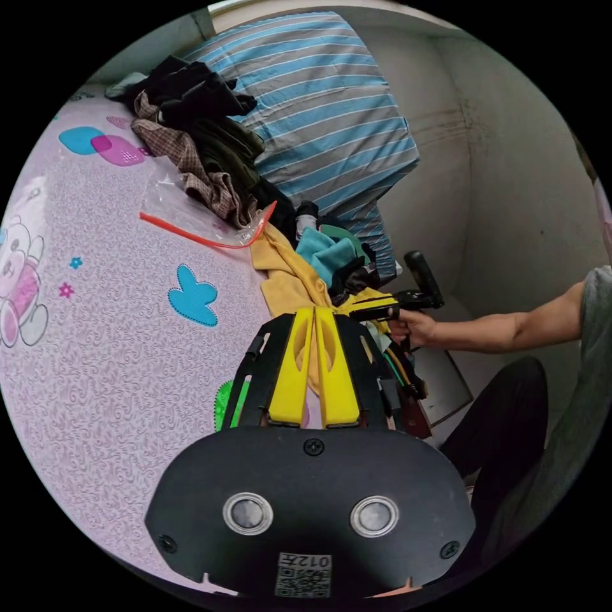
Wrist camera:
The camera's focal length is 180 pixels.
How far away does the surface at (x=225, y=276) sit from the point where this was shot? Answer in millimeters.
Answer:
Approximately 293 mm.
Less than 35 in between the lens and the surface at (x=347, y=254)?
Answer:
Yes.
